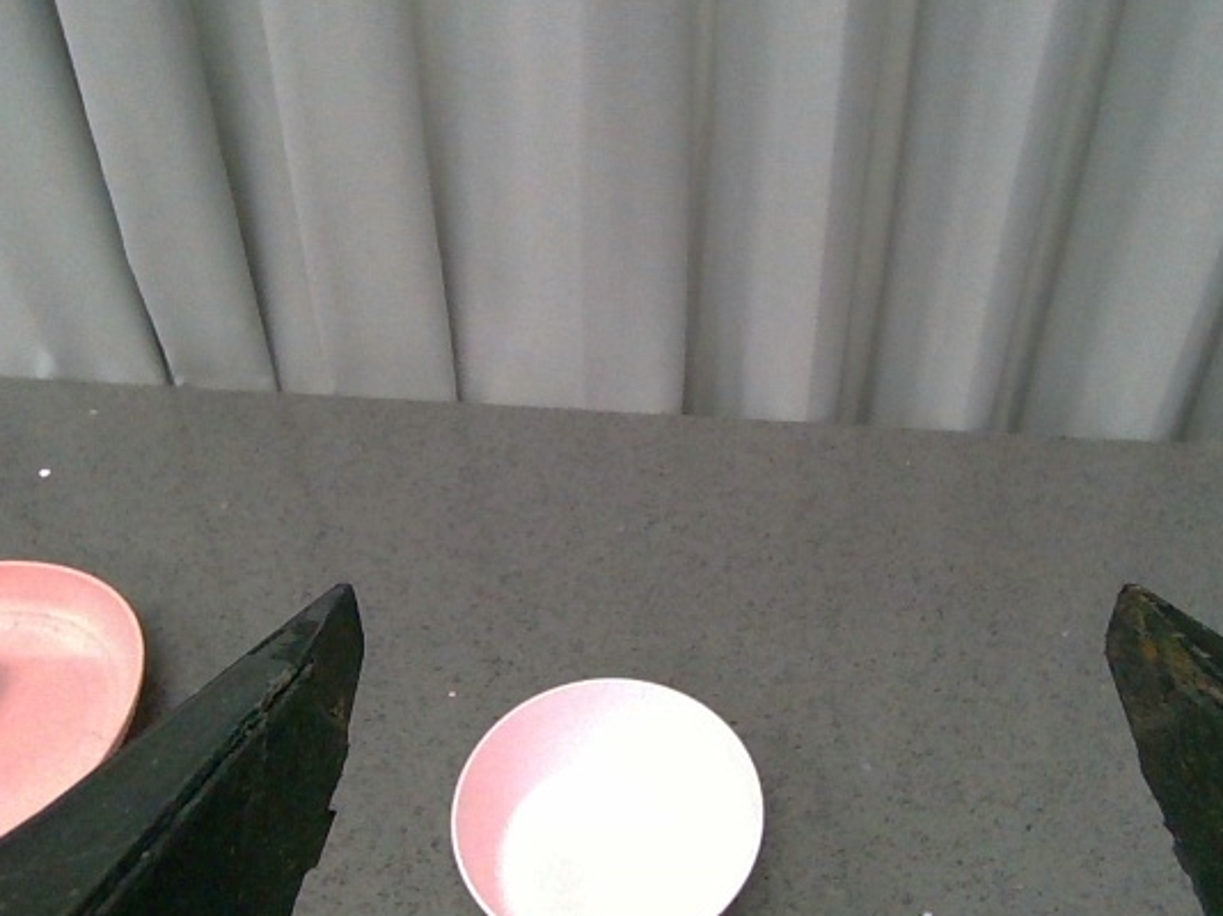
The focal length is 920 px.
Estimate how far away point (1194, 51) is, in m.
0.560
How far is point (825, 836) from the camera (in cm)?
39.8
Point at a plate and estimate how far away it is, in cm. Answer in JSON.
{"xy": [35, 690], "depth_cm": 45.6}
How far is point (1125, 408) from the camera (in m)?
0.688
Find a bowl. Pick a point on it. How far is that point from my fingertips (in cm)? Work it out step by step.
Where the fingertips would meet: at (713, 607), depth ≈ 10.0 cm
Bowl: at (608, 809), depth ≈ 40.8 cm
Ahead = object depth - fingertip depth = 40.8 - 10.0 = 30.8 cm
Right of the fingertips ≈ -2.3 cm
Down from the fingertips ≈ 16.0 cm
Straight-line distance = sqrt(ahead^2 + right^2 + down^2) = sqrt(30.8^2 + (-2.3)^2 + 16.0^2) = 34.8 cm
